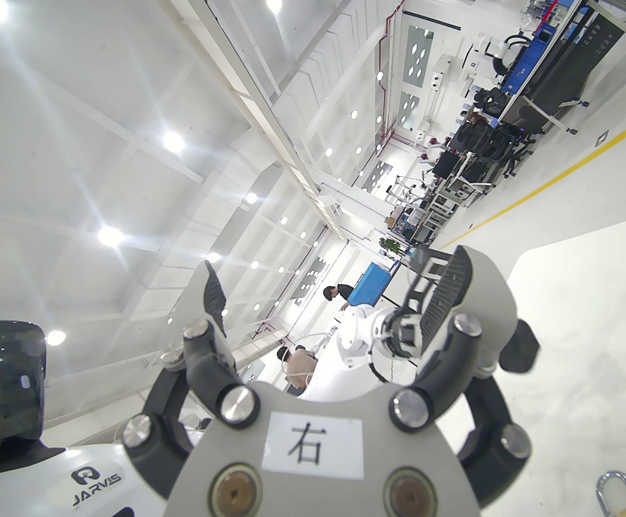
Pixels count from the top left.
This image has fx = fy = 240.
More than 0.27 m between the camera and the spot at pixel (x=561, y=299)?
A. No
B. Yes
B
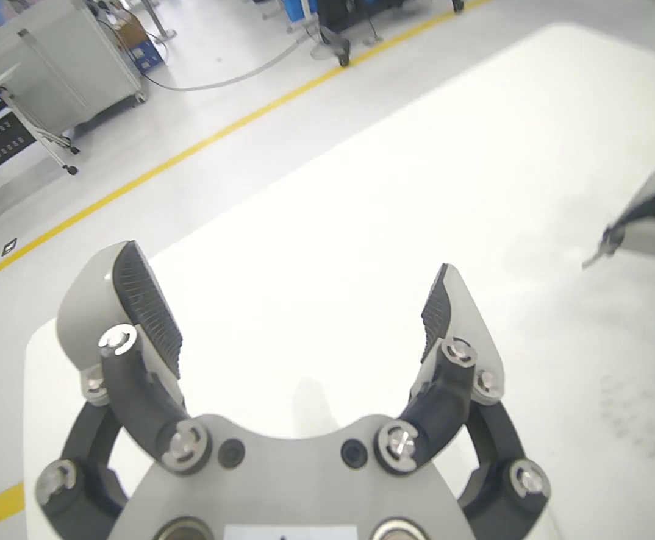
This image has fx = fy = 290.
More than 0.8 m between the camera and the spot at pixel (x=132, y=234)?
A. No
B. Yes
B
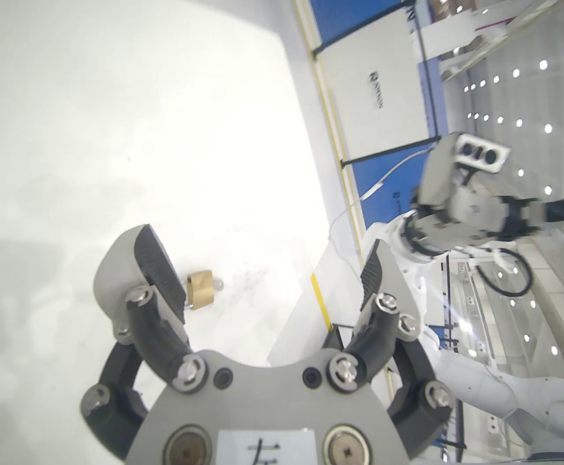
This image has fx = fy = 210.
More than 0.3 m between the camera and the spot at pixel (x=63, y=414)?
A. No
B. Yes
A
